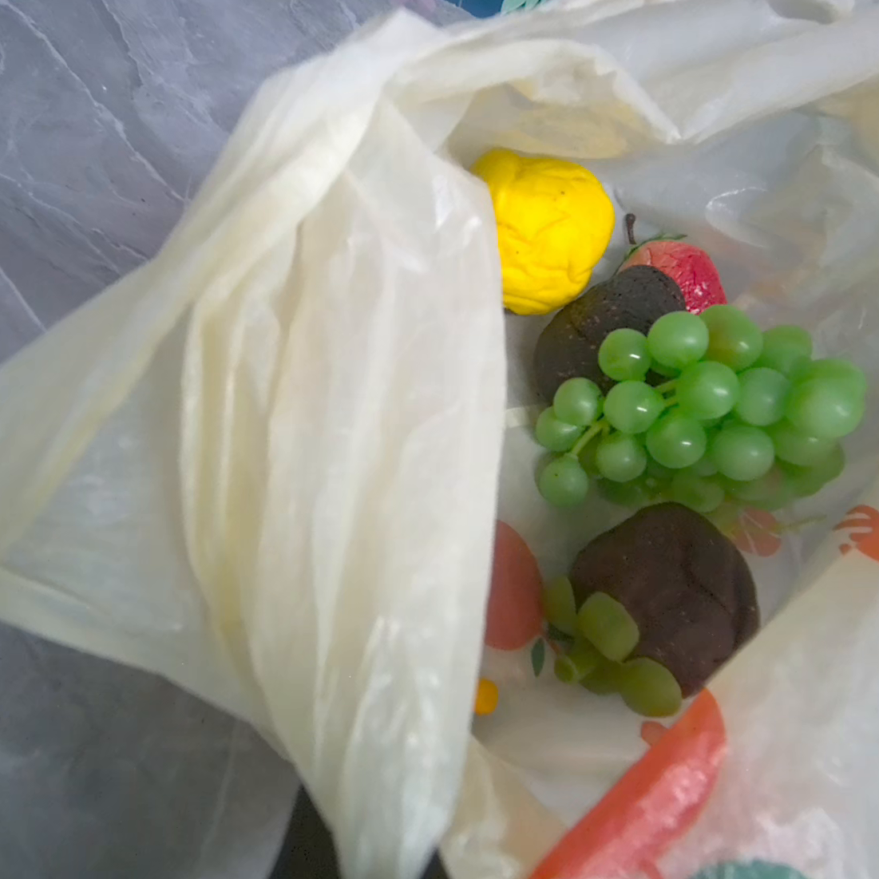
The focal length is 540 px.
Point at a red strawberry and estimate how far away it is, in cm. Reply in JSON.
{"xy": [685, 274], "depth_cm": 21.1}
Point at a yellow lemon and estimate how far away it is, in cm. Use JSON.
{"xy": [547, 229], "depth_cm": 19.2}
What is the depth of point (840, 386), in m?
0.169
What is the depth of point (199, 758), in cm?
14.3
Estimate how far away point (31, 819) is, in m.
0.126
